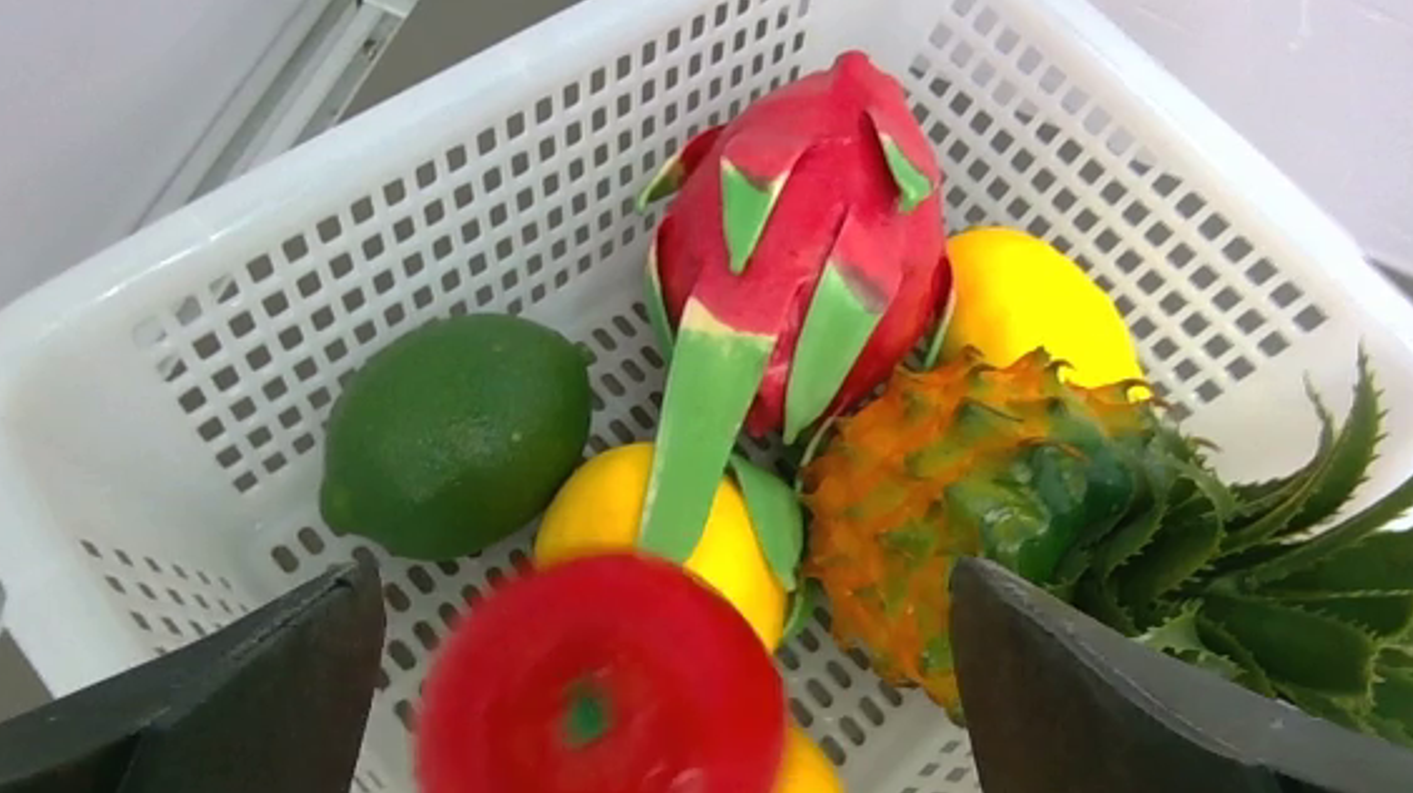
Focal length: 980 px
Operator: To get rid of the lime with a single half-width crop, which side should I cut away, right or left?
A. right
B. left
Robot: B. left
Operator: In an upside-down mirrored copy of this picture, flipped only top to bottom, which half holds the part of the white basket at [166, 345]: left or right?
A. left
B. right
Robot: A. left
